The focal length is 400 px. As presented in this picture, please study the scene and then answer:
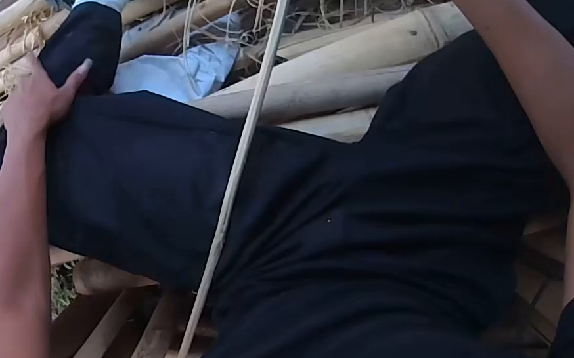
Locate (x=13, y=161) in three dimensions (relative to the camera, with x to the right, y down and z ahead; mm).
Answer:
(-279, -25, 349)

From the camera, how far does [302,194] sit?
1.285ft

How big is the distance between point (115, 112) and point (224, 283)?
23.4cm

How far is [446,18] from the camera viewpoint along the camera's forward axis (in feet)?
1.540

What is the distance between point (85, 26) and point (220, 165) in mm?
332

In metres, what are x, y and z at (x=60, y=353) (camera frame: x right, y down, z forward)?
(-0.374, 0.301, 0.562)

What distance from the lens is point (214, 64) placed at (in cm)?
67.2

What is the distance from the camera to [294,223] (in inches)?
15.20

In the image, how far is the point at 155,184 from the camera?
1.353 feet

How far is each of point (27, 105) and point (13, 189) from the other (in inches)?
4.77

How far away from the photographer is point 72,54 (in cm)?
49.2

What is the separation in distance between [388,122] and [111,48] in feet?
1.376

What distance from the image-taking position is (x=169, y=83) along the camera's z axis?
2.149ft

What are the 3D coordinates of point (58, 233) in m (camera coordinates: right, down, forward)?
(-0.258, 0.061, 0.404)

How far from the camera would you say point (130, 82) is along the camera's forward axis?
25.86 inches

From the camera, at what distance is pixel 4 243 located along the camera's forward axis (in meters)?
0.290
